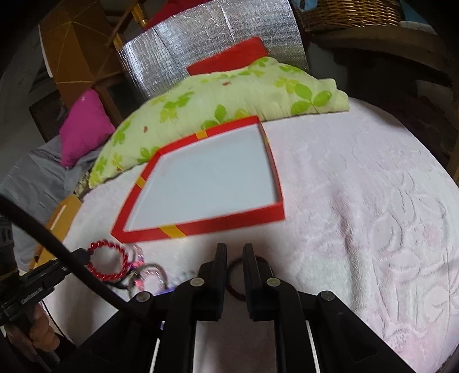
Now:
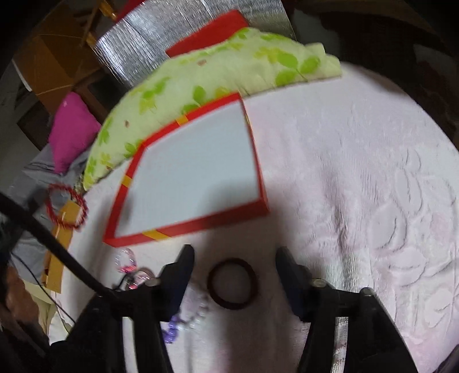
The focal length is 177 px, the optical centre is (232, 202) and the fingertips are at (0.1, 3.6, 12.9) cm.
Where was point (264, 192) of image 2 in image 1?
[282, 199]
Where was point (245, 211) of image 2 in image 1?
[265, 213]
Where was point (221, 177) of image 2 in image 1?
[239, 186]
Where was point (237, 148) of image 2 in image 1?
[255, 163]
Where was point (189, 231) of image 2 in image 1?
[206, 230]
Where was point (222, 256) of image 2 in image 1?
[238, 254]
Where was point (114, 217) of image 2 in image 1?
[124, 213]
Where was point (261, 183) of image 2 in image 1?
[279, 191]
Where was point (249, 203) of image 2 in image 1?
[269, 207]
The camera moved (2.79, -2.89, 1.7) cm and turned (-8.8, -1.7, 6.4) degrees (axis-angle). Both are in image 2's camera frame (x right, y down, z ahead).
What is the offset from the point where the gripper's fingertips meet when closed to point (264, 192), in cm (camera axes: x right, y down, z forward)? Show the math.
Match in image 1: (282, 199)
Lens distortion: small
Without the rotation = (282, 199) rotated by (8.8, 1.7, -6.4) degrees = (286, 165)
Disparity in y = 165 - 192 = -27 px
Pixels from centre = 165 - 202 = -37 px
Depth = (focal length × move down - pixels from centre × move ahead) / disparity = (177 × (-2.89) - (-37) × 1.7) / (-27) = (-511.53 - (-62.9)) / (-27) = -448.63 / (-27) = 16.6 cm
Right of the camera = (x - centre x) × depth / focal length = (264 - 232) × 16.6 / 177 = 3.0 cm
Down from the camera = (y - centre y) × depth / focal length = (192 - 202) × 16.6 / 177 = -0.9 cm
From the fingertips = (right, down, depth) - fingertips = (3.0, -0.9, 16.6) - (0.1, 3.6, 12.9) = (2.9, -4.5, 3.7) cm
Would closing now pinch that exact spot? no
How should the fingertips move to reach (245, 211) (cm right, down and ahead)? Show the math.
Match in image 1: (265, 213)
Lens distortion: small
Without the rotation = (265, 213) rotated by (8.8, 1.7, -6.4) degrees = (270, 182)
Disparity in y = 182 - 211 = -29 px
Pixels from centre = 182 - 202 = -20 px
Depth = (focal length × move down - pixels from centre × move ahead) / disparity = (177 × (-2.89) - (-20) × 1.7) / (-29) = (-511.53 - (-34)) / (-29) = -477.53 / (-29) = 16.5 cm
Right of the camera = (x - centre x) × depth / focal length = (245 - 232) × 16.5 / 177 = 1.2 cm
Down from the camera = (y - centre y) × depth / focal length = (211 - 202) × 16.5 / 177 = 0.8 cm
From the fingertips = (right, down, depth) - fingertips = (1.2, 0.8, 16.5) - (0.1, 3.6, 12.9) = (1.1, -2.8, 3.6) cm
Would closing now pinch that exact spot? no
